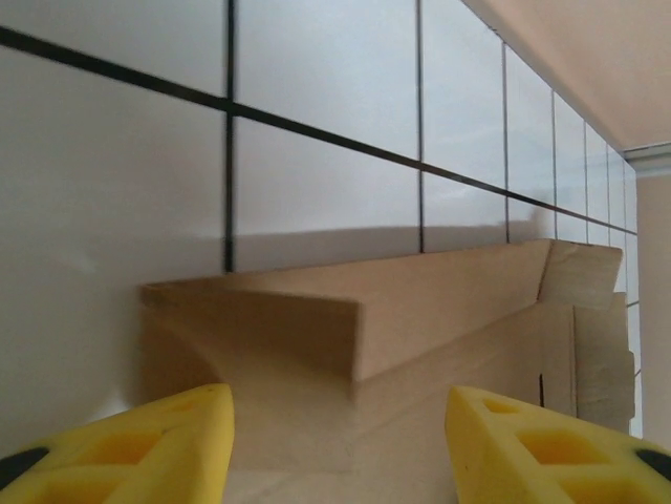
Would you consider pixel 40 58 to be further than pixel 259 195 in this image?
No

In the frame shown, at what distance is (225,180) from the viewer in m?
0.117

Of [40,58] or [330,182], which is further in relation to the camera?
[330,182]

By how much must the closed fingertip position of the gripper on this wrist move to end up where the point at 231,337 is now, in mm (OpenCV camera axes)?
(-27, -13, 10)

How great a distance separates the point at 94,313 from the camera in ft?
0.304

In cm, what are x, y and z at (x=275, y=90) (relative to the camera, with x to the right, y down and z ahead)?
(-1.8, -5.1, 13.0)

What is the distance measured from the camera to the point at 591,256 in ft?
0.839

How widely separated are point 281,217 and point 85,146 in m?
0.057

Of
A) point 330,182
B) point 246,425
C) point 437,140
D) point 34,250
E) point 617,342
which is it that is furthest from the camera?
point 617,342

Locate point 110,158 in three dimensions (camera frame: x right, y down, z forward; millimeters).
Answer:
(-52, -22, 96)

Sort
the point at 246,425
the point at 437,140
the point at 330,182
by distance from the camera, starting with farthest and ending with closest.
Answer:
the point at 437,140 → the point at 330,182 → the point at 246,425

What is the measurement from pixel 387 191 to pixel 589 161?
1.141 feet

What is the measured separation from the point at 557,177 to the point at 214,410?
34.4cm

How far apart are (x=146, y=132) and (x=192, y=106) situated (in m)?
0.015

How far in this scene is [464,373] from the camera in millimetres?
209

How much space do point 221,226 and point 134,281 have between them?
28 millimetres

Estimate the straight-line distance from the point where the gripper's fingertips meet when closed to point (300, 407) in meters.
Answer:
0.027

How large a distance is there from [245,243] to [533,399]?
24.5cm

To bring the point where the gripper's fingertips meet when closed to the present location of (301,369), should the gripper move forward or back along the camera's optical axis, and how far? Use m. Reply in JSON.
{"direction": "forward", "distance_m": 0.021}

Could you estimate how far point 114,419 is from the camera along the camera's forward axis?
0.074 meters

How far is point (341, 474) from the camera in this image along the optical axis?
140mm

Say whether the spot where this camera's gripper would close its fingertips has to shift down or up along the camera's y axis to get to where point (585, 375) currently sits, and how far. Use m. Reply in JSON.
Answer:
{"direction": "down", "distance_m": 0.060}

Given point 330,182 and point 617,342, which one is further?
point 617,342

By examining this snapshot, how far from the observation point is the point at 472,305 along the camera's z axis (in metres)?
0.215

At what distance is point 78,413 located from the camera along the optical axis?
90mm

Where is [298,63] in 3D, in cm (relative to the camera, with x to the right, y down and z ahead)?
(-1.2, -6.3, 13.7)

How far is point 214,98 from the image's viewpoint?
0.115 meters
